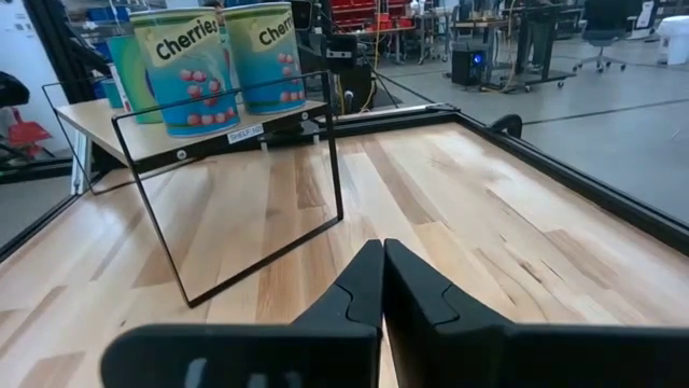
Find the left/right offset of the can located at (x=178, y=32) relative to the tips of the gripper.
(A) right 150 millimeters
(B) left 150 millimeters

B

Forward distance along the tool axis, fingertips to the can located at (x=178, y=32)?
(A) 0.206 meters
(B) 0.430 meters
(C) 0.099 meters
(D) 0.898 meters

A

